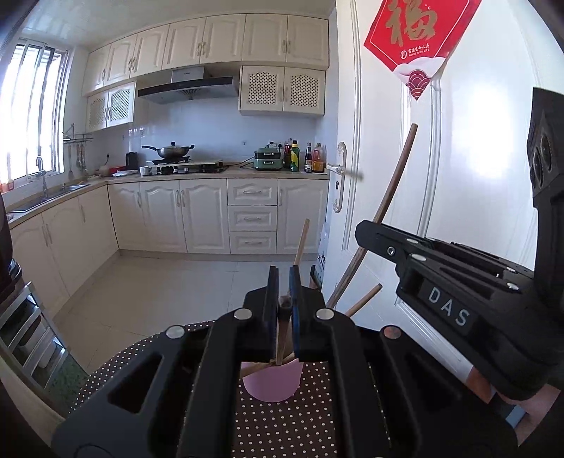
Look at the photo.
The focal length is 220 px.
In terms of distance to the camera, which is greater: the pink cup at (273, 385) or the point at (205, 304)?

the point at (205, 304)

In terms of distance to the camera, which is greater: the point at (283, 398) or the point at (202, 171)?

the point at (202, 171)

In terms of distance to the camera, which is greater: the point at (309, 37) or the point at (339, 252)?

the point at (309, 37)

